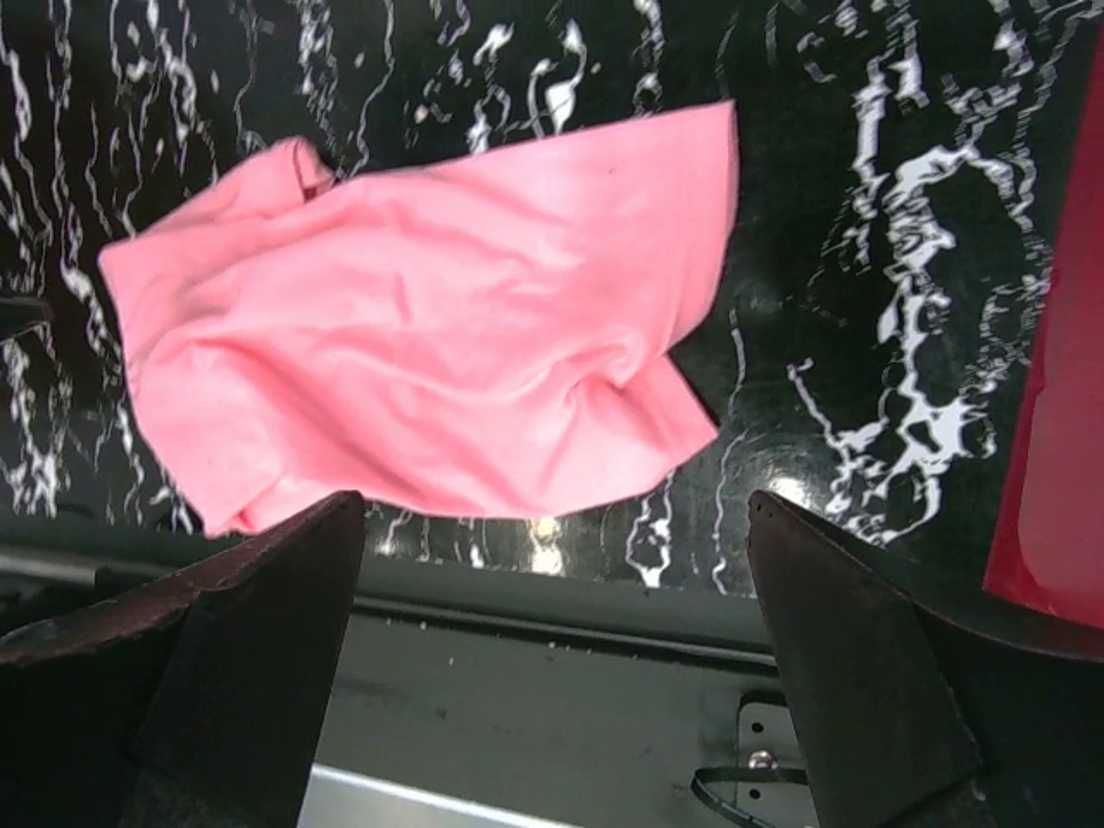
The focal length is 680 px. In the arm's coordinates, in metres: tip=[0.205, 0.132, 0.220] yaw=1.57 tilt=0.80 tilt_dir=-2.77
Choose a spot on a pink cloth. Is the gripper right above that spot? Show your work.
Pink cloth: pixel (439, 340)
Going straight down, the gripper lands at: (696, 406)
Gap right in the image ≈ -0.140 m
Gap up in the image ≈ 0.032 m
Image right, in the arm's axes = (cos(yaw), sin(yaw)) = (cos(1.57), sin(1.57)) = (0.001, 1.000)
Image up, in the arm's axes = (-sin(yaw), cos(yaw)) = (-1.000, 0.001)
Move = gap right · image right + gap up · image up = -0.140 · (0.001, 1.000) + 0.032 · (-1.000, 0.001) = (-0.032, -0.140) m
Goal = tip + move = (0.205, 0.132) + (-0.032, -0.140) = (0.173, -0.008) m
Distance to move = √((-0.032)² + (-0.140)²) = 0.144 m
Lined up (within 0.02 m)? 0.144 ≥ 0.02, so no
